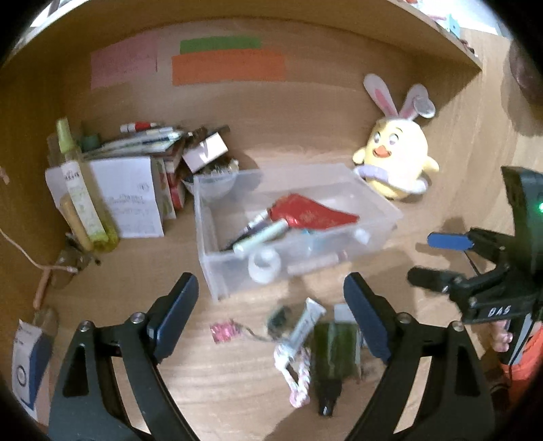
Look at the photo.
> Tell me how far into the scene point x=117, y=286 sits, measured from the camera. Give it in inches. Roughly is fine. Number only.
9
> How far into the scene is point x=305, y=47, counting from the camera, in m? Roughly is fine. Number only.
0.29
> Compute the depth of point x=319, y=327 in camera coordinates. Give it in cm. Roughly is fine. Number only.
16
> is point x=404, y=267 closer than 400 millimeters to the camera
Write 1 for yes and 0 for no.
1
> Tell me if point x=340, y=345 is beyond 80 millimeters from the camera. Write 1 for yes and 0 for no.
1
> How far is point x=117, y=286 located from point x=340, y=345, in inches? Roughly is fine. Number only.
11
